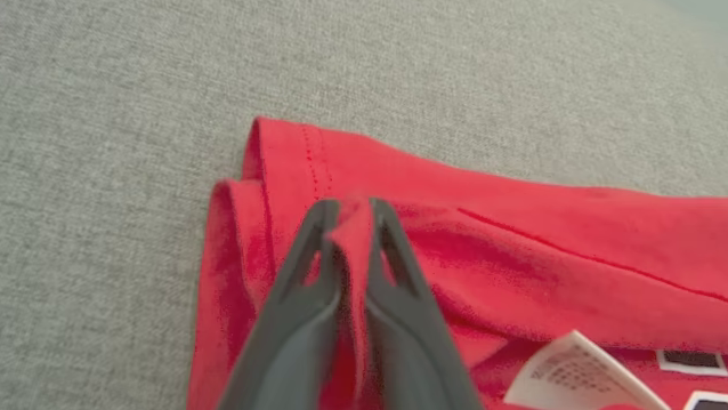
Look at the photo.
Point (531, 384) is at a depth of 145mm.
Taking depth into account, point (714, 191) and point (356, 153) are 177mm apart.
From where the picture was taken, point (146, 32) is about 166mm away.
In this image, the depth of point (540, 407) is roughly 148mm.
The distance separating point (531, 384) and point (112, 161) is roughly 121mm.
